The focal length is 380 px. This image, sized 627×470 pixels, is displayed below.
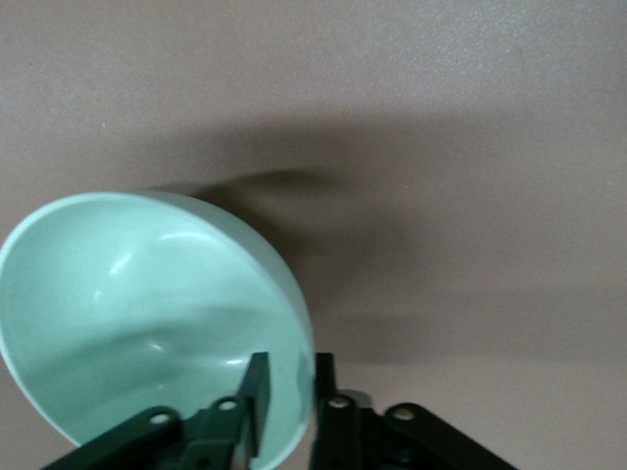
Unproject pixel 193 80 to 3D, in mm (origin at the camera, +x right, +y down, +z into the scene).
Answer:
(-51, -65, 157)

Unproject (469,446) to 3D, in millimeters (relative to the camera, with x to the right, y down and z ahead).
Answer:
(39, 53, 95)

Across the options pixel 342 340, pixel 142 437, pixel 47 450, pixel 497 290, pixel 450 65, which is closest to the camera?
pixel 142 437

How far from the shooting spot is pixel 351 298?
179 millimetres

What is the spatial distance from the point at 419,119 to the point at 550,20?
2.05 inches

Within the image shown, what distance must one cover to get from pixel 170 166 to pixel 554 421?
0.217 metres

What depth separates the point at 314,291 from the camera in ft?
0.602

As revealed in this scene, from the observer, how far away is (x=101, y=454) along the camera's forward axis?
0.094 metres

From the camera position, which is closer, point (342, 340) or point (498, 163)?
point (498, 163)

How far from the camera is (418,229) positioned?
0.160m

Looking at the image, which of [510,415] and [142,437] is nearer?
[142,437]

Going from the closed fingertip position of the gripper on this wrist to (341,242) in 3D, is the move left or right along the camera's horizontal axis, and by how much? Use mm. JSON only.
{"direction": "right", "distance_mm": 22}

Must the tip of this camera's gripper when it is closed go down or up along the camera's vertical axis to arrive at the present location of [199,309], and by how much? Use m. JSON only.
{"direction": "up", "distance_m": 0.022}

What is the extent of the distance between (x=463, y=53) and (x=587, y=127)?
52 millimetres

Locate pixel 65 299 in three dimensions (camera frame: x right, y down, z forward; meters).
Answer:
(-0.111, 0.028, 0.167)

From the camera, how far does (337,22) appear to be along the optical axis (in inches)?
5.50

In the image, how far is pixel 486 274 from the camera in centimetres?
16.1

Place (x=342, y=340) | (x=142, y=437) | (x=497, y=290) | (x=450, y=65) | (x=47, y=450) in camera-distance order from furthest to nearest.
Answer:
1. (x=47, y=450)
2. (x=342, y=340)
3. (x=497, y=290)
4. (x=450, y=65)
5. (x=142, y=437)

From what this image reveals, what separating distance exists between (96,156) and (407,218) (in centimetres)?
14.6

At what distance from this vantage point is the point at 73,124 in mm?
174

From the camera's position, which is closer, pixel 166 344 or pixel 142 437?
pixel 142 437

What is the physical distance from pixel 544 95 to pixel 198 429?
161 millimetres

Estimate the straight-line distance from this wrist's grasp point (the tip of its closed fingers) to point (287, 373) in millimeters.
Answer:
13

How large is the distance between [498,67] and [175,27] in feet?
0.410

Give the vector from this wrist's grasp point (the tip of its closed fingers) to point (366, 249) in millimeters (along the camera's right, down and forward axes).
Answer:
(33, -54, 5)

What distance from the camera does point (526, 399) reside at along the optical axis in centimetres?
17.8

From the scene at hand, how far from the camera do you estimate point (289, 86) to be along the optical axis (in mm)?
151
